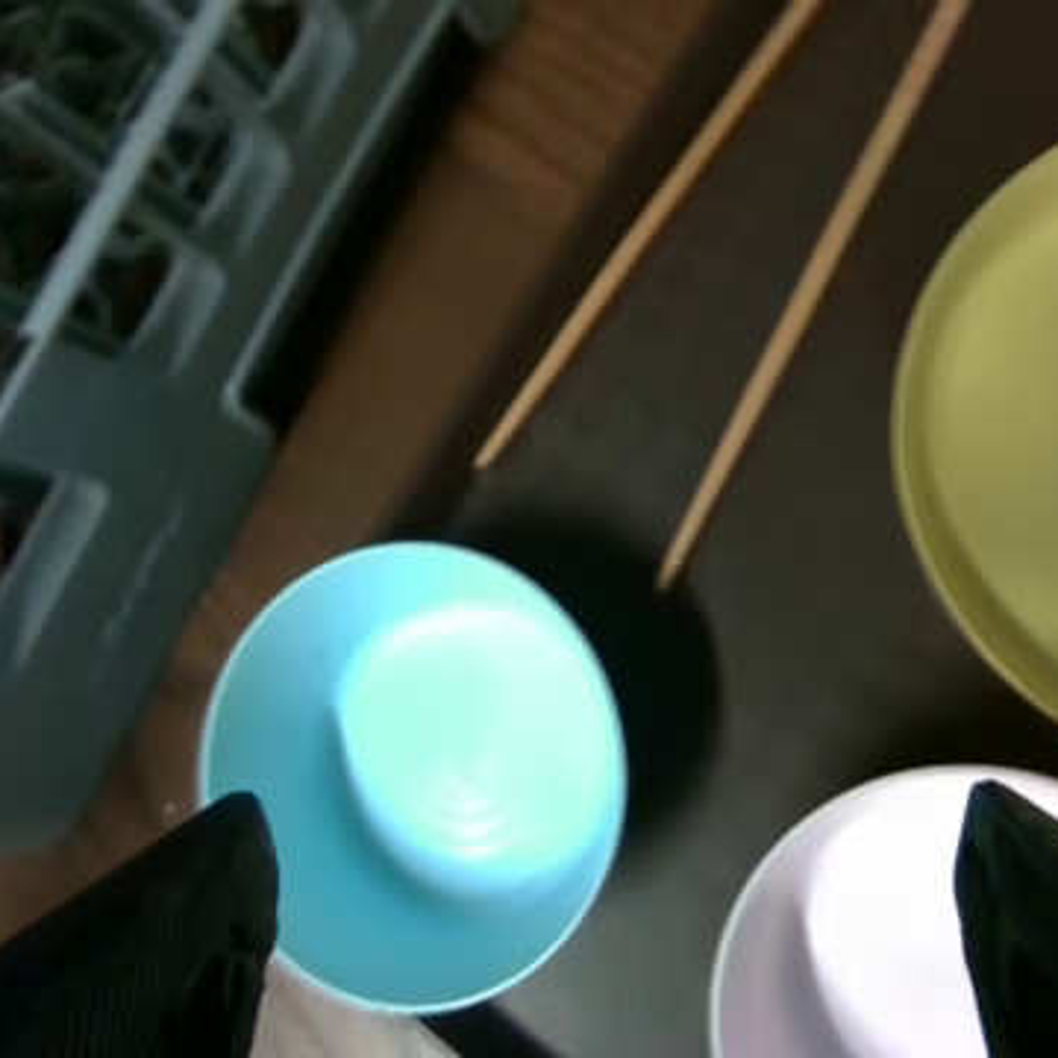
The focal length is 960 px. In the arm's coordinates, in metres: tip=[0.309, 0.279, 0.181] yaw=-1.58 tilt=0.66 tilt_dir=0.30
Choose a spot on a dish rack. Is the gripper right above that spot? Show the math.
Dish rack: pixel (7, 195)
Going straight down, the gripper lands at: (749, 767)
Offset right in the picture ~ -0.262 m
Offset up in the picture ~ 0.199 m
Picture right, in the arm's axes = (cos(yaw), sin(yaw)) = (cos(-1.58), sin(-1.58)) = (-0.009, -1.000)
Picture up, in the arm's axes = (-sin(yaw), cos(yaw)) = (1.000, -0.009)
Move = offset right * picture right + offset up * picture up = -0.262 * (-0.009, -1.000) + 0.199 * (1.000, -0.009) = (0.201, 0.260) m
Target = tip + move = (0.309, 0.279) + (0.201, 0.260) = (0.510, 0.539) m
Length of the move = sqrt(0.201**2 + 0.260**2) = 0.329 m
Lined up (within 0.02 m)? 0.329 >= 0.02, so no
